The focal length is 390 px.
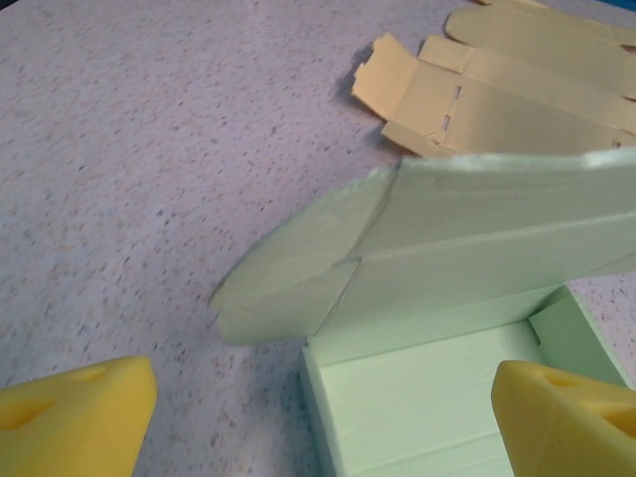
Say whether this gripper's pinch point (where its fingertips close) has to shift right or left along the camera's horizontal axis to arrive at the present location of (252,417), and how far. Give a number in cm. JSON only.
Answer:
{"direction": "left", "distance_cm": 3.4}

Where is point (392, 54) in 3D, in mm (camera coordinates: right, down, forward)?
(67, -166, 348)

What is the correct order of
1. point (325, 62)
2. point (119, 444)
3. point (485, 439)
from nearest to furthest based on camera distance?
point (119, 444) < point (485, 439) < point (325, 62)

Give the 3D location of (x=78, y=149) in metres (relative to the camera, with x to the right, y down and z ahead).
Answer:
(-0.172, -0.063, 0.274)

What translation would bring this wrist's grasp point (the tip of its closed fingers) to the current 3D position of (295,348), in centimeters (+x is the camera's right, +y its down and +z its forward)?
(-1.4, 2.8, 12.4)

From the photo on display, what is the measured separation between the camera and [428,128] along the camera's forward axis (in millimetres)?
318

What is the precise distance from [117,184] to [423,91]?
0.262 m

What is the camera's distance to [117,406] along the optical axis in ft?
0.258

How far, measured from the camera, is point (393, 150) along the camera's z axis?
30.5 centimetres

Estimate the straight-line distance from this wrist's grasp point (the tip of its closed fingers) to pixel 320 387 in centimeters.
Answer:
9.0

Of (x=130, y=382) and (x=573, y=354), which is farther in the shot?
(x=573, y=354)

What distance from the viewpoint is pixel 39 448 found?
0.058 metres

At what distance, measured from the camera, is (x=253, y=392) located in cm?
20.3

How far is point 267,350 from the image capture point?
0.706 ft

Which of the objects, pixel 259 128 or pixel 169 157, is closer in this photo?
pixel 169 157

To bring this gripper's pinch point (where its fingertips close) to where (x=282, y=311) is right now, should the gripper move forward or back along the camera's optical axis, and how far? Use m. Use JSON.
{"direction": "forward", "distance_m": 0.041}

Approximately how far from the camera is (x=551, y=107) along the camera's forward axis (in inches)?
13.70

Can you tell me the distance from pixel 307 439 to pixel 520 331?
0.142 meters

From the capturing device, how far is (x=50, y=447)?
0.198 ft

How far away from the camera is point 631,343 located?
0.238 metres

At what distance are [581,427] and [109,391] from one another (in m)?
0.086

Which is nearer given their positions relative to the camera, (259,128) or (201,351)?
(201,351)

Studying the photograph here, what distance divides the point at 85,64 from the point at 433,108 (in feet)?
0.975

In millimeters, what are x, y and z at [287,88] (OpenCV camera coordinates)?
(-26, -127, 330)

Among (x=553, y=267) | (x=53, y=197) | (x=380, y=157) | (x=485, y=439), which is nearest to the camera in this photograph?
(x=553, y=267)

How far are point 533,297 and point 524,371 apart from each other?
146mm

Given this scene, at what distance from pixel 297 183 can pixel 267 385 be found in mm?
138
